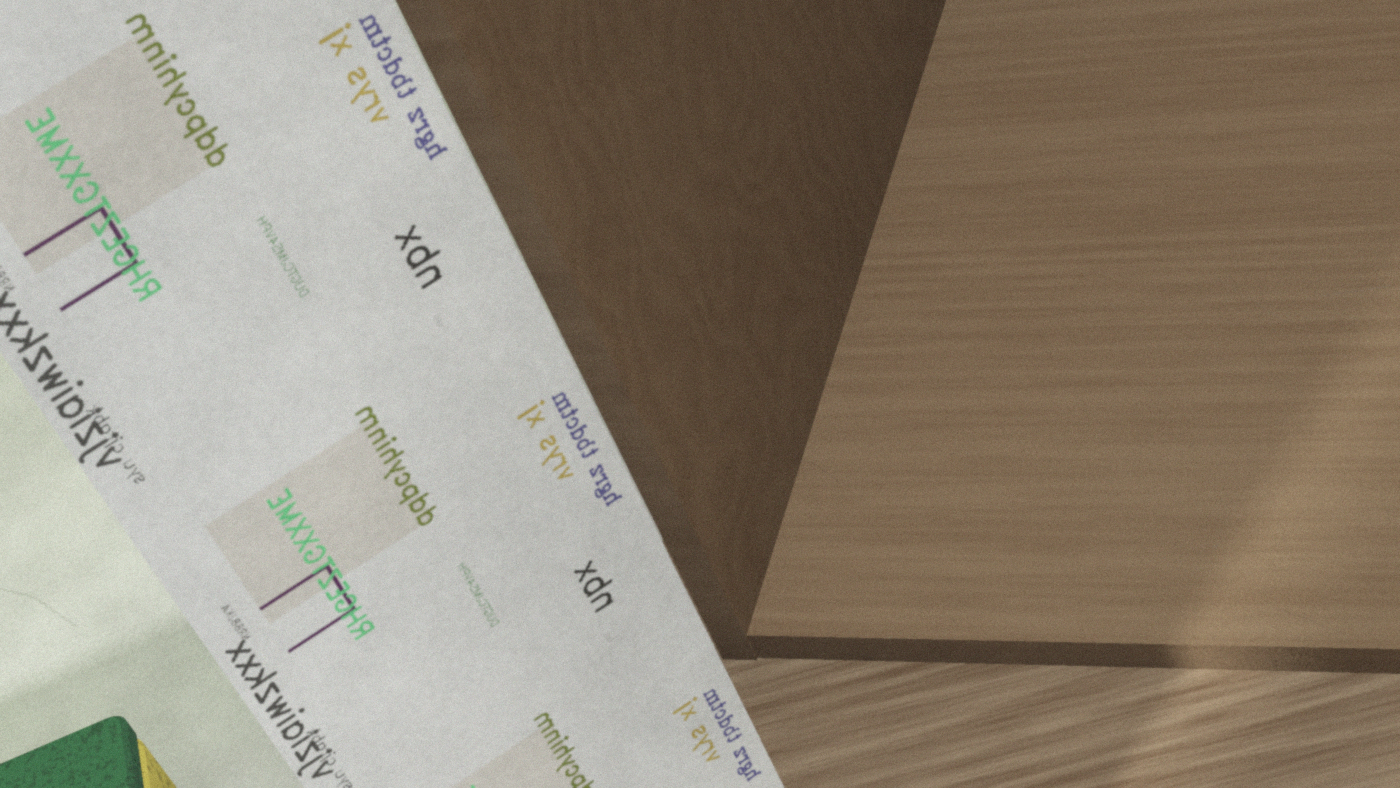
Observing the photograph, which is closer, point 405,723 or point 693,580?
point 405,723

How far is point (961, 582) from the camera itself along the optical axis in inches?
19.69

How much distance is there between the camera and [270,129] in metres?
0.290

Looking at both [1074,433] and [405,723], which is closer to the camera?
[405,723]

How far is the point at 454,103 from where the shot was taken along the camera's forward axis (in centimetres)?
42.1

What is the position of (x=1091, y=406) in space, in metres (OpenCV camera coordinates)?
(0.073, 0.002, 0.520)

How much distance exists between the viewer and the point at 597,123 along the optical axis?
1.489 feet

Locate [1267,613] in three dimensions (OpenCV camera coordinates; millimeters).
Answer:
(96, 37, 474)

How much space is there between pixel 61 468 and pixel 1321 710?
28.8cm

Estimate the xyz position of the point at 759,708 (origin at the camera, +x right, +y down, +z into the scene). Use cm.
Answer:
(1.1, 5.7, 50.4)

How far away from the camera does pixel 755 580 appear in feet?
1.680

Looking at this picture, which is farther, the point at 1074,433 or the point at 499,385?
the point at 1074,433

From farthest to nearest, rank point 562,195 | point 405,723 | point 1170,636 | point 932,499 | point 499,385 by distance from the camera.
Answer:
point 932,499 → point 1170,636 → point 562,195 → point 405,723 → point 499,385

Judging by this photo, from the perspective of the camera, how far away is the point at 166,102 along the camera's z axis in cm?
28.3

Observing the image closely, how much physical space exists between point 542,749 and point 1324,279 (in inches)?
8.87

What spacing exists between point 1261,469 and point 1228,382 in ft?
0.075

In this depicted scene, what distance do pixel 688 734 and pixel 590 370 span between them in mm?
105

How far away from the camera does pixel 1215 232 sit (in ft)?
1.775

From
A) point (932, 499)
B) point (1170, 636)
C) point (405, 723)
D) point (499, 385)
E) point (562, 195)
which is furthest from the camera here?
point (932, 499)

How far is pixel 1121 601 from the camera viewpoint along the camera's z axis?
19.13 inches

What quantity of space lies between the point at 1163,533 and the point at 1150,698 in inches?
1.25

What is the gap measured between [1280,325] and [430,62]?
0.603 ft

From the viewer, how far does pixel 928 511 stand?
515mm
